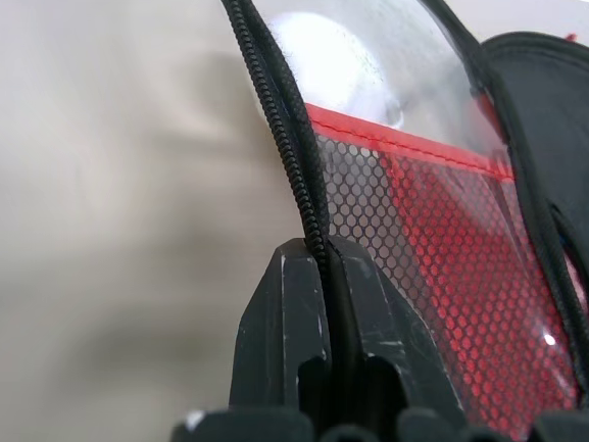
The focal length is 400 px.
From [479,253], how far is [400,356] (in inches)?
3.65

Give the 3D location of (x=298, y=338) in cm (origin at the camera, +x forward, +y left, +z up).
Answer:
(6.1, -0.1, -1.8)

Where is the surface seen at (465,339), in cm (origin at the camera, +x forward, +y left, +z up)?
(11.9, -5.0, -3.5)

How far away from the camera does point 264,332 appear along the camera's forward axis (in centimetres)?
6.4

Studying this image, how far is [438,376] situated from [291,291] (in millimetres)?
26

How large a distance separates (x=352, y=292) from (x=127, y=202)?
9.9cm

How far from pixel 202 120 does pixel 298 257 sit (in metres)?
0.11

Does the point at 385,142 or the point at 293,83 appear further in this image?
the point at 385,142

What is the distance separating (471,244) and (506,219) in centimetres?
3.3

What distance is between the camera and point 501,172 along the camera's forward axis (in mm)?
178

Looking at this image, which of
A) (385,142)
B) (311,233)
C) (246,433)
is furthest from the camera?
(385,142)

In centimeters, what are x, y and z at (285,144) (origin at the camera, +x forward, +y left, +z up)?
(8.7, 0.2, 1.7)

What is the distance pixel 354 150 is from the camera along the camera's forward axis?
125mm

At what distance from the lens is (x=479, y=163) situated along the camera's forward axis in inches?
6.73

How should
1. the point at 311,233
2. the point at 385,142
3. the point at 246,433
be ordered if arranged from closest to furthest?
the point at 246,433
the point at 311,233
the point at 385,142

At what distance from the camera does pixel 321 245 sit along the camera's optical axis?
82 millimetres

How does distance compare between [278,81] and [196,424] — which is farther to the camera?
[278,81]

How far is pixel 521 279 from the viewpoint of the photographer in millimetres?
149

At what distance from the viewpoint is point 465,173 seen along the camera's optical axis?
160mm

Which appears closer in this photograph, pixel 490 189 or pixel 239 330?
pixel 239 330

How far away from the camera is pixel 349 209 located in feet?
0.37

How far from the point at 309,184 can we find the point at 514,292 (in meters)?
0.10

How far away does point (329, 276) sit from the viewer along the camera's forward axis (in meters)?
0.08
